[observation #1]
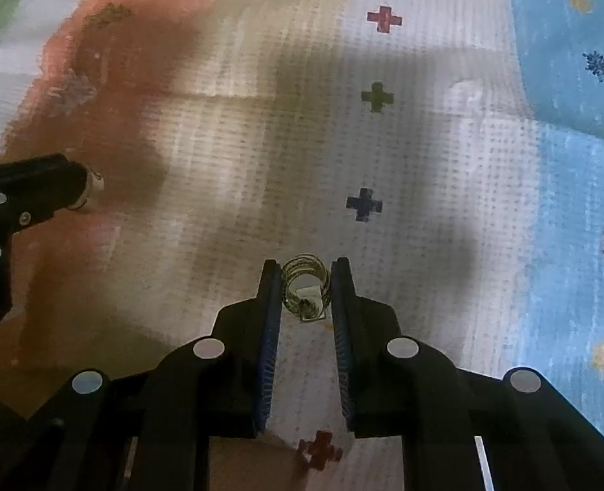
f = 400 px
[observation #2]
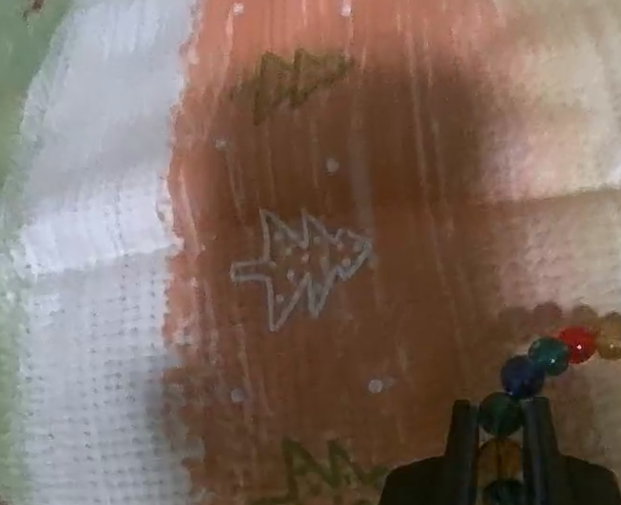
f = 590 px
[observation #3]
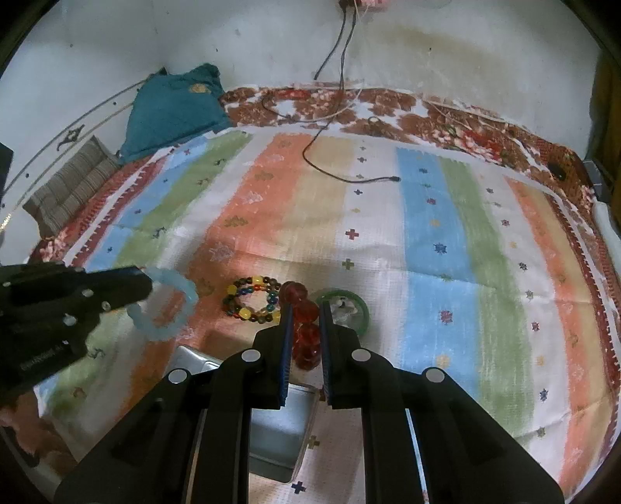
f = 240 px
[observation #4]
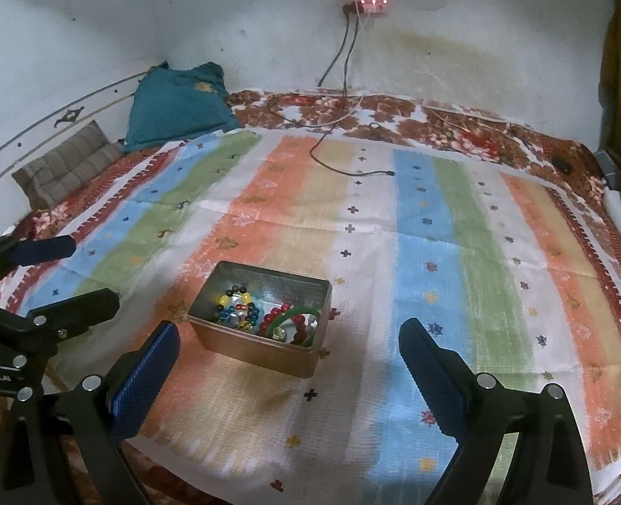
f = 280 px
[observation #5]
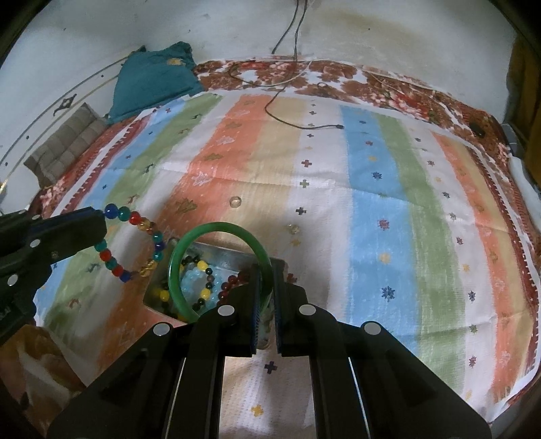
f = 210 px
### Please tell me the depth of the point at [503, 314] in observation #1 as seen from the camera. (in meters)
0.161

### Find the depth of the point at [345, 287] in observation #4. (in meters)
0.386

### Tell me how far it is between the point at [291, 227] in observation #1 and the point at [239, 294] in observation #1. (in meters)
0.039

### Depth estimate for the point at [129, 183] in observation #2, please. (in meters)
0.193

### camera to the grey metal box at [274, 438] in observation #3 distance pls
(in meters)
0.190

